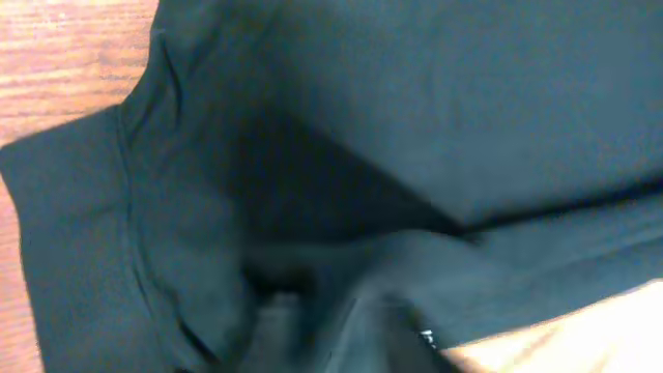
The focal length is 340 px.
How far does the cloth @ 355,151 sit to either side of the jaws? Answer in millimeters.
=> The left/right displacement of the cloth @ 355,151 relative to the tool tip is 15 millimeters right.
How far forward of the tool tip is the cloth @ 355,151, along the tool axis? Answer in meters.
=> The remaining forward travel before the fingers are even with the cloth @ 355,151 is 0.141 meters.
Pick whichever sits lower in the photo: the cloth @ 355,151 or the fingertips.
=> The fingertips are lower in the photo.
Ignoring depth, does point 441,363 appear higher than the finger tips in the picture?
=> No.
